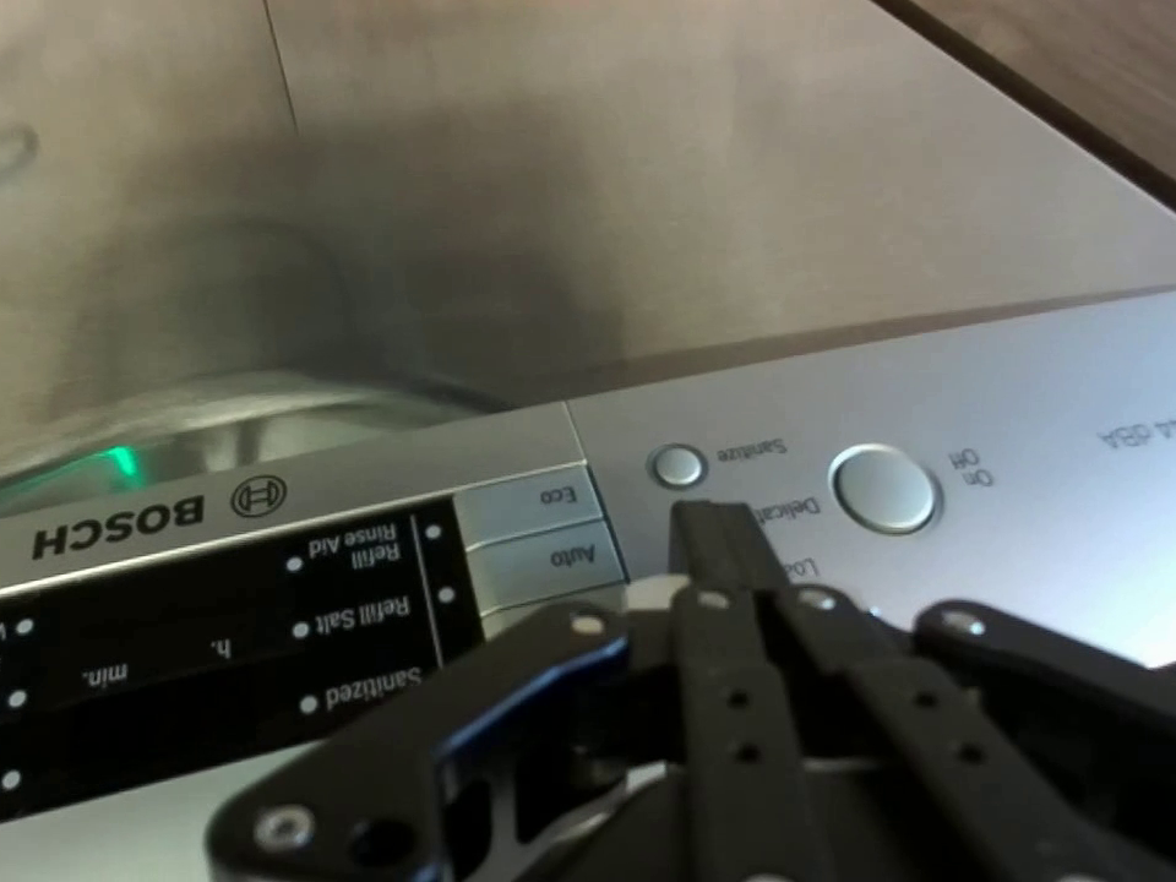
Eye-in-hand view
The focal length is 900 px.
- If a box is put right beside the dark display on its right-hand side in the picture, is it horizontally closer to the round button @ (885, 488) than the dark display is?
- yes
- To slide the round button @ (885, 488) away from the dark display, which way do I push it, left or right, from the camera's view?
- right
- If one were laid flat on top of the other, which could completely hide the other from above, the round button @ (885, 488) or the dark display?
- the dark display
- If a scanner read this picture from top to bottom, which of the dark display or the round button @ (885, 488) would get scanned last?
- the dark display
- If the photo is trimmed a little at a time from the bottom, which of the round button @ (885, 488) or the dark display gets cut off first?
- the dark display
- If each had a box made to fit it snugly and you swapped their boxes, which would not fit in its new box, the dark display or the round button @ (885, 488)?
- the dark display
